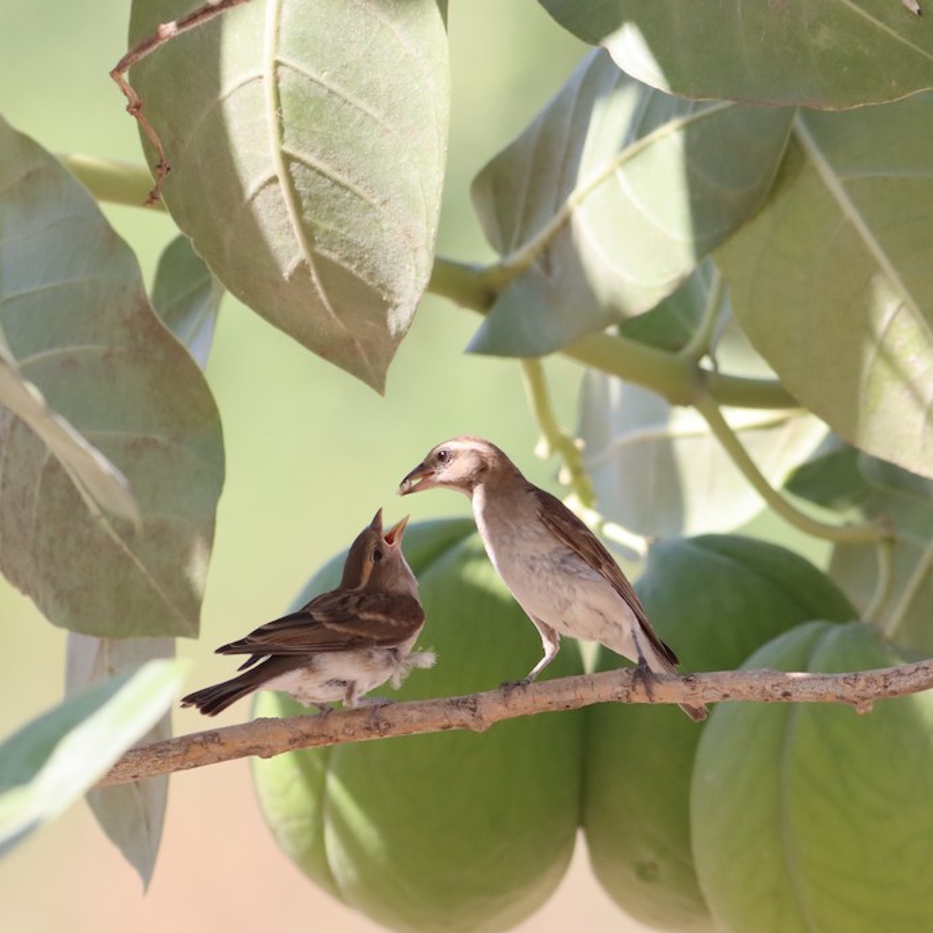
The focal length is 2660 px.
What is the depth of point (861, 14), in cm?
68.3
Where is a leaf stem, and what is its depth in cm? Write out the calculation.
Location: (768, 489)
Opposite edges: (691, 404), (863, 543)
Apparent size = sqrt((863 - 691)**2 + (543 - 404)**2) = 221 px
Physical size ~ 7.3 cm
Depth = focal length * physical size / apparent size = 2660 * 7.3 / 221 = 87.9 cm
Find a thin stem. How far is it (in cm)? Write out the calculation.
Location: (618, 351)
Opposite edges: (432, 276), (792, 406)
Apparent size = sqrt((792 - 432)**2 + (406 - 276)**2) = 383 px
Physical size ~ 12.4 cm
Depth = focal length * physical size / apparent size = 2660 * 12.4 / 383 = 86.1 cm
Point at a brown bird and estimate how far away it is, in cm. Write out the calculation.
Location: (547, 557)
Opposite edges: (436, 447), (700, 717)
Apparent size = sqrt((700 - 436)**2 + (717 - 447)**2) = 378 px
Physical size ~ 11.1 cm
Depth = focal length * physical size / apparent size = 2660 * 11.1 / 378 = 78.1 cm
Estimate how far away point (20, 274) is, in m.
0.73
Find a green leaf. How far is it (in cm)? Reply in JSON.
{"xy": [106, 400], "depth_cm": 70.1}
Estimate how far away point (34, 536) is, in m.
0.72
